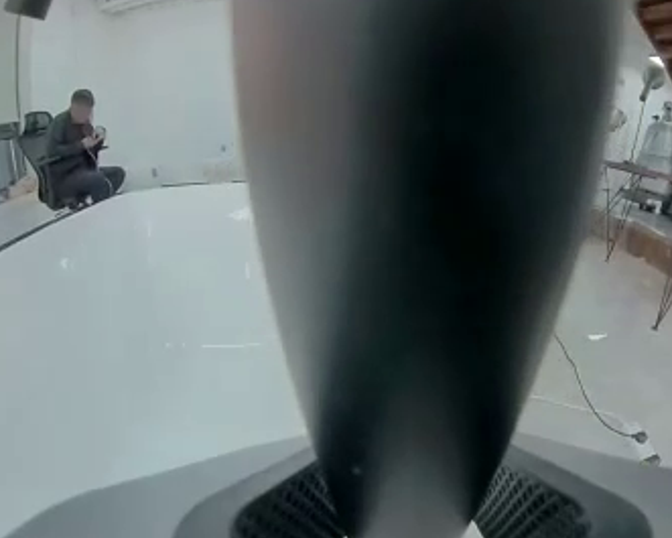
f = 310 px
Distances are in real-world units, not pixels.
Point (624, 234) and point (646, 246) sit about thirty centimetres from each other.
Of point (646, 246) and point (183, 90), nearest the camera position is point (646, 246).
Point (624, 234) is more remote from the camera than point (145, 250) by one hundred eleven centimetres.
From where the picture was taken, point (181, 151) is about three hundred eighty-eight centimetres away.
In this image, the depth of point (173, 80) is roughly three hundred fifty centimetres.
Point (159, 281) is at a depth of eighty-four centimetres.
